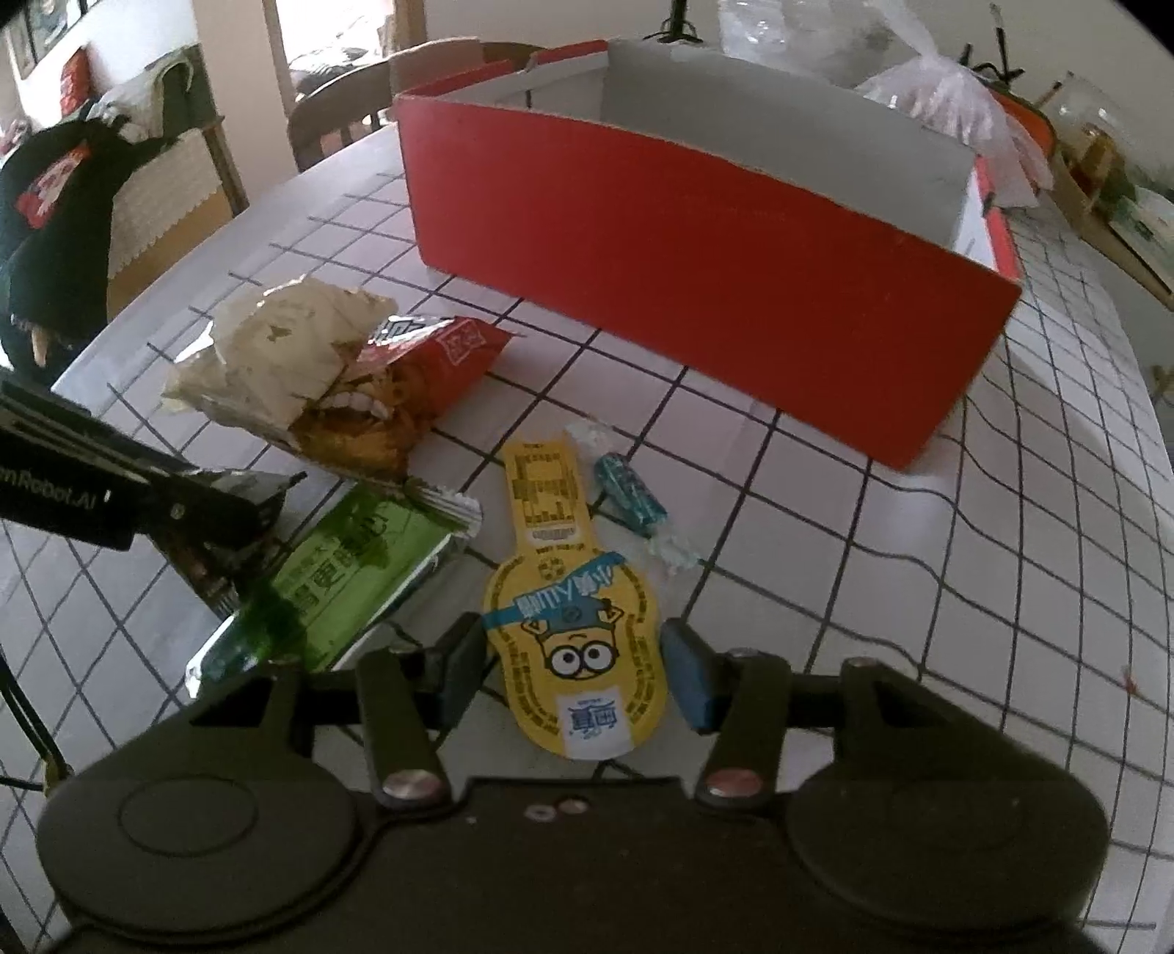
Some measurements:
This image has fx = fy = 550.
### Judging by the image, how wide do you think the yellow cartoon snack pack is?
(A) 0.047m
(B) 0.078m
A

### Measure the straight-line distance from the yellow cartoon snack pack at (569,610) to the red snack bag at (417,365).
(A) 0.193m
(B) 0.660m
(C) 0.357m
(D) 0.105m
D

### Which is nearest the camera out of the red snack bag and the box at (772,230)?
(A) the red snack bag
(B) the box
B

